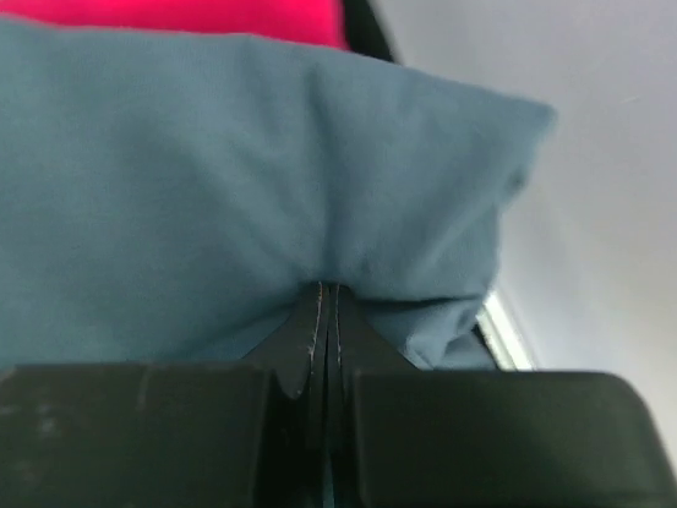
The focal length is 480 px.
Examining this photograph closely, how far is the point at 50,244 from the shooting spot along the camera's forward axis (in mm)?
113

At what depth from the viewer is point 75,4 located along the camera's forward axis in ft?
0.43

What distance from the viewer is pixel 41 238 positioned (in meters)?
0.11

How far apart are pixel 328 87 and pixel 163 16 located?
57 mm

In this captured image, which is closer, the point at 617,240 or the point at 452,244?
the point at 452,244

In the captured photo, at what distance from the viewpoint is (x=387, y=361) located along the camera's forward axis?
0.09 meters

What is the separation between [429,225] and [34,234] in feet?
0.32

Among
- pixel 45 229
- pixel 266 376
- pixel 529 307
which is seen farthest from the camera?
pixel 529 307

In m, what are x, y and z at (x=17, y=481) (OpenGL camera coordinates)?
(-0.020, -0.014, -0.031)

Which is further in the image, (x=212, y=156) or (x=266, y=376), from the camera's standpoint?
(x=212, y=156)

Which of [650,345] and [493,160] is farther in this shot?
[650,345]

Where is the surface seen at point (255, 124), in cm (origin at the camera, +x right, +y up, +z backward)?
(-2.1, 3.3, -11.9)

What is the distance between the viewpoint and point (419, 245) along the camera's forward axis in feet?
0.42

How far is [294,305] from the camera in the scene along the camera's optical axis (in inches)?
5.16

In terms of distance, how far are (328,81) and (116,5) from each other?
6.7cm

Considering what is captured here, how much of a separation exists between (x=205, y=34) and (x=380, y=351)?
0.283 feet

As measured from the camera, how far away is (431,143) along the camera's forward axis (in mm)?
127

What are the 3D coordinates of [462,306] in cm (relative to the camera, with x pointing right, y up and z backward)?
(3.5, -1.5, -13.6)

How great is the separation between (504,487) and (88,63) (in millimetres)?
120

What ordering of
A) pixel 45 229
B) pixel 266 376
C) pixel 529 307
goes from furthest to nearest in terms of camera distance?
pixel 529 307 > pixel 45 229 > pixel 266 376

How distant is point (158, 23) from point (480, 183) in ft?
0.33

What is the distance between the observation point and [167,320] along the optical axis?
123mm

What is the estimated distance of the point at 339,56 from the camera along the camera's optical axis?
0.398 ft
